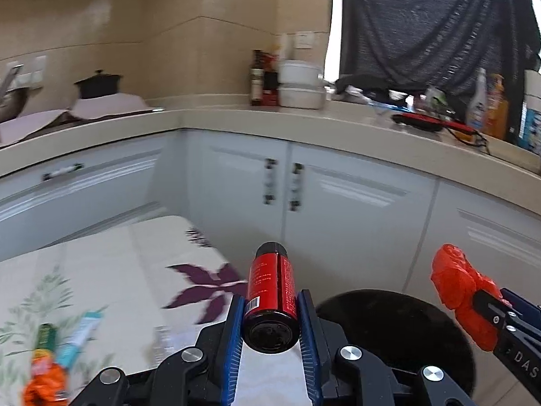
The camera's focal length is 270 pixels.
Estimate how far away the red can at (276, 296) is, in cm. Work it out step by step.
True size ~ 2.0 cm
Opposite edges: (246, 300), (295, 295)
Apparent size = sqrt((295 - 246)**2 + (300 - 295)**2) = 49 px
Depth = focal length * true size / apparent size = 270 * 2.0 / 49 = 11.0 cm
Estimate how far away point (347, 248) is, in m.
0.620
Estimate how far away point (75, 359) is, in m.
0.197
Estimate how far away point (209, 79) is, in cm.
86.8
